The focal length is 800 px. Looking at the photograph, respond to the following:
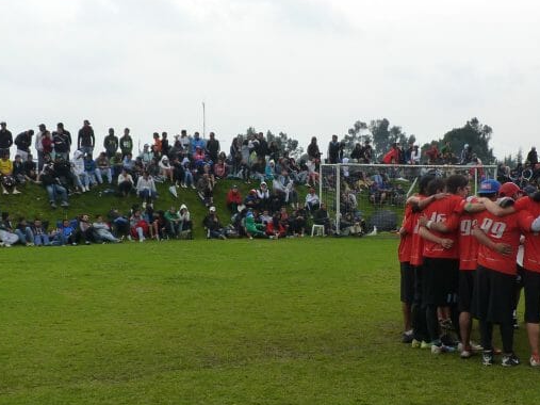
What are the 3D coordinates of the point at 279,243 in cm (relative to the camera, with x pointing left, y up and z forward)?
(-30, -125, 2416)

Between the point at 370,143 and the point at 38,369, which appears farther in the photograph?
the point at 370,143

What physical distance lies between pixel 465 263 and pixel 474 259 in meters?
0.12

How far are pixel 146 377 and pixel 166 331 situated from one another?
235 centimetres

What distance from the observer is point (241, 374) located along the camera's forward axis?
8005 mm

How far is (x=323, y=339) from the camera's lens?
32.0 feet

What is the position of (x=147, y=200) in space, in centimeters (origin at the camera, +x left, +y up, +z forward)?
(436, 4, 2898)

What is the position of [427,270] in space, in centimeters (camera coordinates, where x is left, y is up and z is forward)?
(-176, -75, 882)

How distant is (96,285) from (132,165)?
50.9 feet

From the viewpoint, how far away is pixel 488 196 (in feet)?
29.2

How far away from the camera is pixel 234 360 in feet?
28.3

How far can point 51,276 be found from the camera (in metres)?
16.1

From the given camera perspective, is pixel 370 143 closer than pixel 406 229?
No

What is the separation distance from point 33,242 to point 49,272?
26.3 ft

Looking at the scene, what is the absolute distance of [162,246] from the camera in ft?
75.9

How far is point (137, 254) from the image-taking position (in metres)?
20.8

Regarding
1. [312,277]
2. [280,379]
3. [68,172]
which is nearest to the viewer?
[280,379]

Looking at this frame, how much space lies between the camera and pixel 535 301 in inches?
321

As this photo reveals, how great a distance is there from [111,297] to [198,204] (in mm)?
17513

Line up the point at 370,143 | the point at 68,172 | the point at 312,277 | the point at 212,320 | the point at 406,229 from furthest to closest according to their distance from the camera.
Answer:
1. the point at 370,143
2. the point at 68,172
3. the point at 312,277
4. the point at 212,320
5. the point at 406,229

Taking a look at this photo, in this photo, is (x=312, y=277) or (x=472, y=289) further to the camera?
(x=312, y=277)

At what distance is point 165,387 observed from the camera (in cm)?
757

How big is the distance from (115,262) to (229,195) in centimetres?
1153
